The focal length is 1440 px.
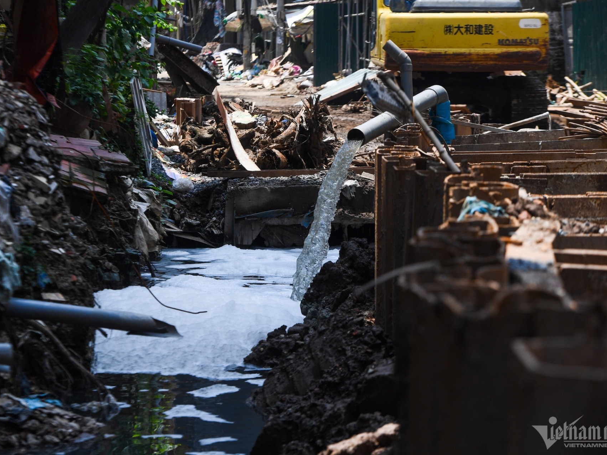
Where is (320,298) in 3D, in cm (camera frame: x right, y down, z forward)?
(18, 76, 1549)

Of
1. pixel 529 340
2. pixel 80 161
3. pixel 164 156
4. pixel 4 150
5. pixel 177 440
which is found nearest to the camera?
pixel 529 340

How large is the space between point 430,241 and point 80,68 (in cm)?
1510

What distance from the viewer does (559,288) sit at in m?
4.14

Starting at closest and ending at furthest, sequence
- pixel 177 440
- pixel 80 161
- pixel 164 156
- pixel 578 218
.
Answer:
1. pixel 578 218
2. pixel 177 440
3. pixel 80 161
4. pixel 164 156

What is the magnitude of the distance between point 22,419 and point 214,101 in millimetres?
28539

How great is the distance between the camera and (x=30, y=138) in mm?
13205

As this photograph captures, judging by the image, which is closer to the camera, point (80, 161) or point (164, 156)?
point (80, 161)

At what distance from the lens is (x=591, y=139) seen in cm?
1446

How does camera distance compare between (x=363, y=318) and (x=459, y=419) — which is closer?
(x=459, y=419)

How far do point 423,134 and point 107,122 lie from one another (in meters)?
7.59

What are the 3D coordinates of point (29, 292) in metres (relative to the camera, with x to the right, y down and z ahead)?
(-2.07, 0.49, 10.90)

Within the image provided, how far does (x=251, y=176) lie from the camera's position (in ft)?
83.8

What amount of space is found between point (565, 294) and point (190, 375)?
893 centimetres

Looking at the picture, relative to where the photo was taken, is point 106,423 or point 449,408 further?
point 106,423

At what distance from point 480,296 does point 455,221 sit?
178cm

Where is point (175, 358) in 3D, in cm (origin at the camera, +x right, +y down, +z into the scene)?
(-120, 123, 1354)

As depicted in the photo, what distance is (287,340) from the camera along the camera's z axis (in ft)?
44.4

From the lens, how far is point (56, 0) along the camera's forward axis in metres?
17.1

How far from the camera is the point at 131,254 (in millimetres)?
18091

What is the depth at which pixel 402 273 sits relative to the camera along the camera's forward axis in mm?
4018

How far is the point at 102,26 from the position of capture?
2018 centimetres

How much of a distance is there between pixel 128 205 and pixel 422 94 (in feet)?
17.5
